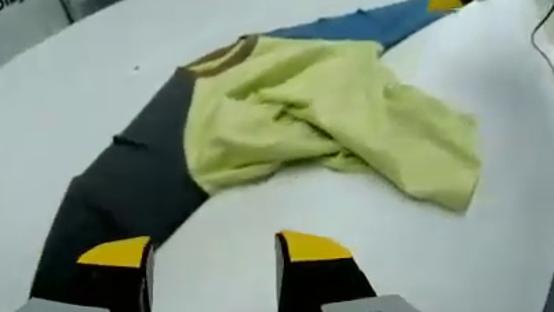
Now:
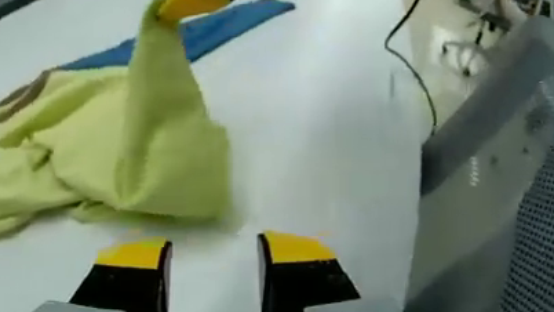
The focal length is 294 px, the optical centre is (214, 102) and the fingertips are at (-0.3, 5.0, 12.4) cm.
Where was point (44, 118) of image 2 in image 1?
[270, 76]
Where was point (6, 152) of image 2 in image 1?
[239, 103]
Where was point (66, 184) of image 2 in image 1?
[328, 134]
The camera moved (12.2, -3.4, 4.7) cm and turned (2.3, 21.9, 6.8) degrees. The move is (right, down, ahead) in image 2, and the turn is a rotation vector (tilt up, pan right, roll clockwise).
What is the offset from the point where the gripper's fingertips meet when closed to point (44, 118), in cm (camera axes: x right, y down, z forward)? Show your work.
Match in image 1: (270, 76)
Lens distortion: too large to triangulate
Depth by eye ≈ 29.2 cm
Right of the camera ≈ -19.2 cm
Down from the camera ≈ 1.7 cm
Offset = (right, down, depth) − fingertips = (-19.2, 1.7, 29.2) − (-0.3, 5.0, 12.4) = (-18.9, -3.3, 16.8) cm
Between the fingers? no
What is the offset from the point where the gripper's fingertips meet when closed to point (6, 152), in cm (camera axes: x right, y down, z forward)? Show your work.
Match in image 1: (239, 103)
Lens distortion: too large to triangulate
Depth by eye ≈ 23.5 cm
Right of the camera ≈ -20.7 cm
Down from the camera ≈ 4.9 cm
Offset = (right, down, depth) − fingertips = (-20.7, 4.9, 23.5) − (-0.3, 5.0, 12.4) = (-20.4, -0.1, 11.1) cm
Between the fingers? no
